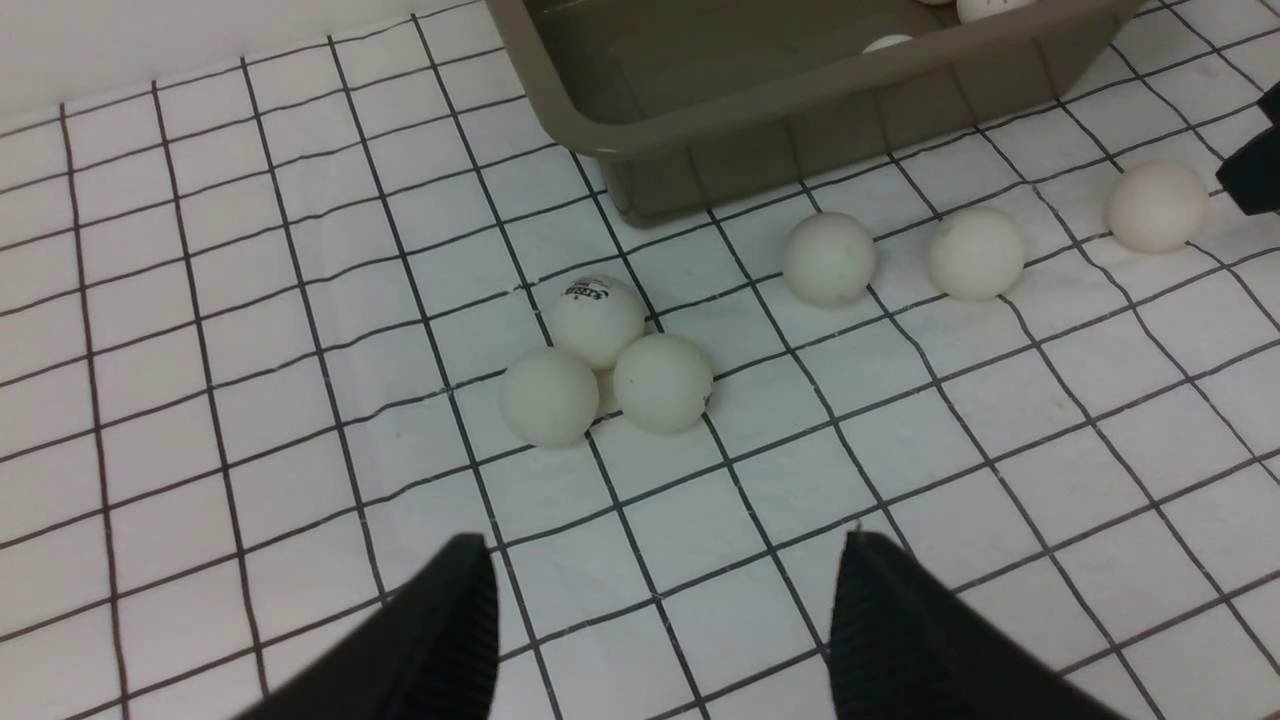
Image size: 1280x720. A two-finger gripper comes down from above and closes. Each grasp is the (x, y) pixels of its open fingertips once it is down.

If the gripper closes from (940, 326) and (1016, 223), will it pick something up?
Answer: Yes

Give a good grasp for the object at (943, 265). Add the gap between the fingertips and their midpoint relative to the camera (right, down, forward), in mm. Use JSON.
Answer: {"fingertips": [[902, 243], [1037, 294]], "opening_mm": 61, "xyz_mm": [143, -46, 400]}

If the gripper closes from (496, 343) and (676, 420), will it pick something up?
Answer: No

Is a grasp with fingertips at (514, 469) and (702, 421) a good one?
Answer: No

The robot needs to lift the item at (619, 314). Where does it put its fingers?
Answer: [[513, 453], [660, 321]]

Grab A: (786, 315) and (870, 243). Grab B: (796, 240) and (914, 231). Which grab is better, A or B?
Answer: A

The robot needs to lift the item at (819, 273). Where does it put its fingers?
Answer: [[752, 304], [901, 255]]

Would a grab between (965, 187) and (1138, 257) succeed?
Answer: No

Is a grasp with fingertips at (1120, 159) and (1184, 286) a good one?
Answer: Yes

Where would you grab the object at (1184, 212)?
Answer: [[1082, 190], [1211, 253]]

